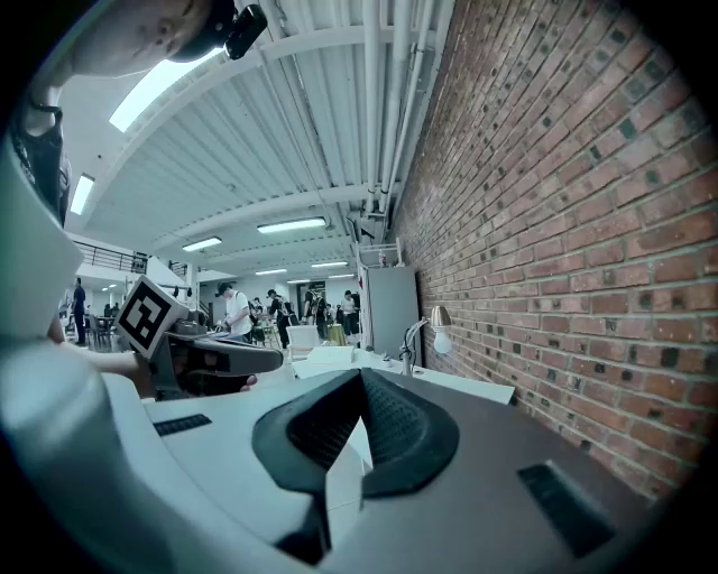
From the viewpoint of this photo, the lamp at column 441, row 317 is 0.4 m away.
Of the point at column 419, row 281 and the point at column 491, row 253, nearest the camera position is the point at column 491, row 253.
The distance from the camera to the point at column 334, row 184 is 2.3 m.
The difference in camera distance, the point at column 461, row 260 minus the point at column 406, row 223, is -1.1 m.
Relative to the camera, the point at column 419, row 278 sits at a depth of 1.8 m.
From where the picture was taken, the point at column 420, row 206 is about 1.5 m away.
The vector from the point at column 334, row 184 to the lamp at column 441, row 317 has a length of 2.5 m.
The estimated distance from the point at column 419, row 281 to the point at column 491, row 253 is 1.1 m.
